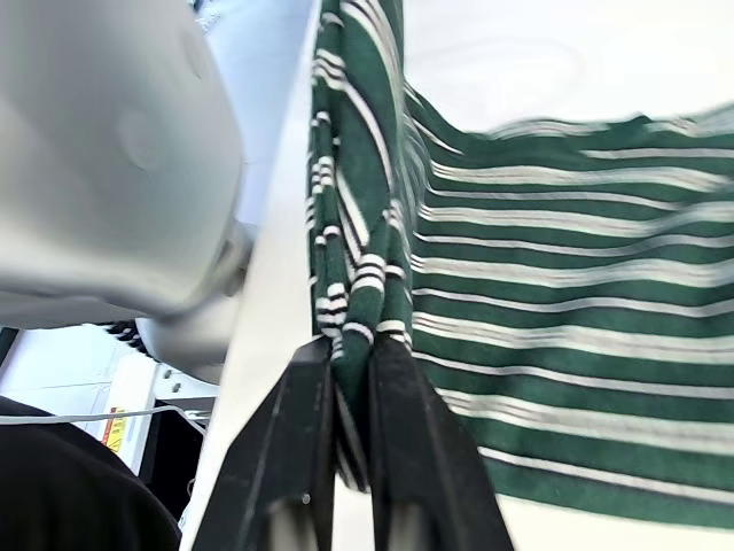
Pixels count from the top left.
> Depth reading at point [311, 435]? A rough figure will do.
60 millimetres
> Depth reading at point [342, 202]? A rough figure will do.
92 millimetres
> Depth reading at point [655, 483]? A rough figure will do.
140 millimetres
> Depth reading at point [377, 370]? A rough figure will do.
71 millimetres
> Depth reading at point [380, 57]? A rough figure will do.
99 millimetres
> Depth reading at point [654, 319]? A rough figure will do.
163 millimetres
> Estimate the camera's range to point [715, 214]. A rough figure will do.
176 millimetres
